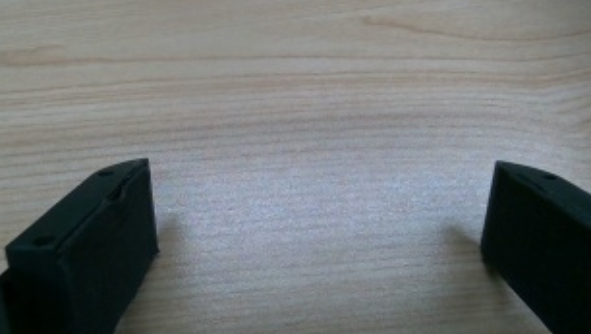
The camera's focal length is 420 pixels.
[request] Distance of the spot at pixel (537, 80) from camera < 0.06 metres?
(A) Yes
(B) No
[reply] (B)
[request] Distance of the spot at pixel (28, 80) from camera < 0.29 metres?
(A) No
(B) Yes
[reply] (B)
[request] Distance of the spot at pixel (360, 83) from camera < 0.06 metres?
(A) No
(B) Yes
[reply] (A)
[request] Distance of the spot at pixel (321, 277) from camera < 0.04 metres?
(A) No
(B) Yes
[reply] (A)
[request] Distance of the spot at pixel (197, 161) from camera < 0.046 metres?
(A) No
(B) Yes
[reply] (A)
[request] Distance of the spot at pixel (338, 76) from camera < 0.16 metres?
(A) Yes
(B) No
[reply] (A)
